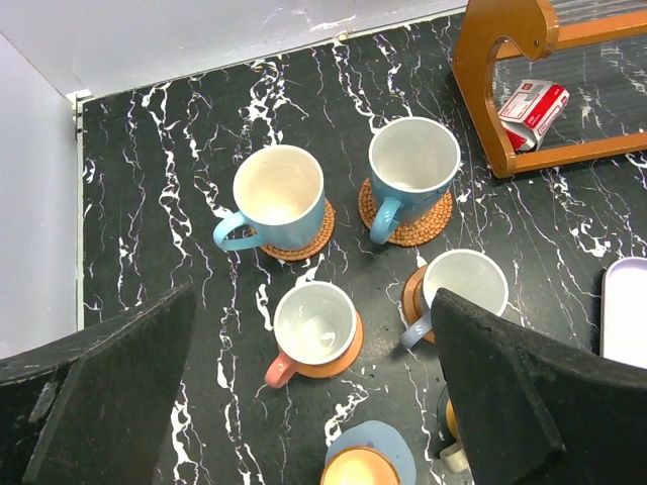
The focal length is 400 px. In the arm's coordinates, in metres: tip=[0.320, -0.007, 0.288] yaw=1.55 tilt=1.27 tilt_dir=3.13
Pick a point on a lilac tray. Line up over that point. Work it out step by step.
Lilac tray: at (623, 343)
Going straight down, the gripper lands at: (327, 356)
Error right in the picture ≈ 0.288 m
Error up in the picture ≈ 0.021 m
Picture right, in the arm's axes = (cos(yaw), sin(yaw)) = (cos(1.55), sin(1.55)) = (0.021, 1.000)
Picture up, in the arm's axes = (-sin(yaw), cos(yaw)) = (-1.000, 0.021)
Move = error right × picture right + error up × picture up = 0.288 × (0.021, 1.000) + 0.021 × (-1.000, 0.021) = (-0.015, 0.288) m
Goal = tip + move = (0.320, -0.007) + (-0.015, 0.288) = (0.305, 0.281) m
Length of the move = √((-0.015)² + 0.288²) = 0.288 m
Already lined up (within 0.02 m)? 0.288 ≥ 0.02, so no
